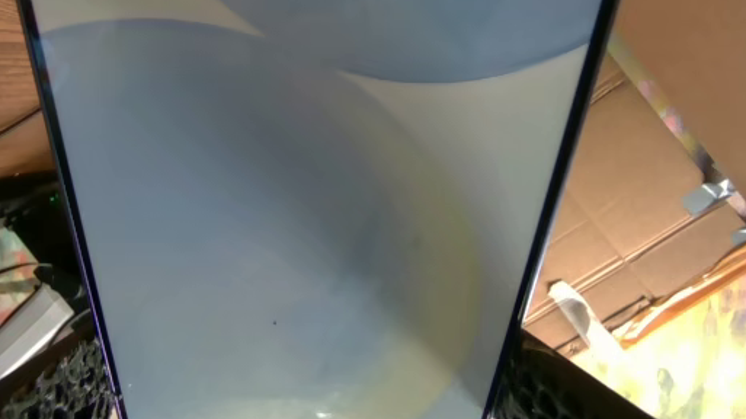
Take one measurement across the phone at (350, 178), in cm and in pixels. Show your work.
Real span ≈ 7.9 cm
Edge pixels: (61, 178), (563, 178)
Span in pixels = 563 - 61 = 502 px
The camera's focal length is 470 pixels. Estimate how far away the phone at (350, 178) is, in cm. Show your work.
Distance from the camera = focal length × real span / span in pixels = 470 × 7.9 / 502 = 7.4 cm
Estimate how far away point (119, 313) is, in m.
0.087
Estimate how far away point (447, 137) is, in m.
0.071
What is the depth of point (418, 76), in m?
0.067
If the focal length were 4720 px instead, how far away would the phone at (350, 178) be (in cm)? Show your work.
Distance from the camera = focal length × real span / span in pixels = 4720 × 7.9 / 502 = 74.3 cm
